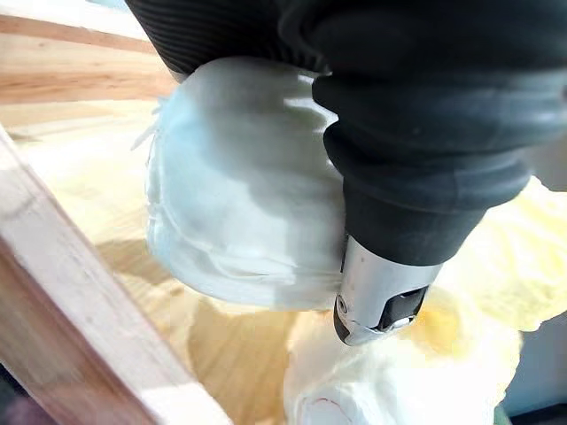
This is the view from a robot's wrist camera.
From the lens, point (183, 95) is about 85 mm away.
A straight line from point (67, 260) to point (173, 27) would be 68 mm long.
The distance of point (183, 95) from point (475, 150) is about 81 mm.
The distance from the camera to point (236, 27) comes out to 71 mm.
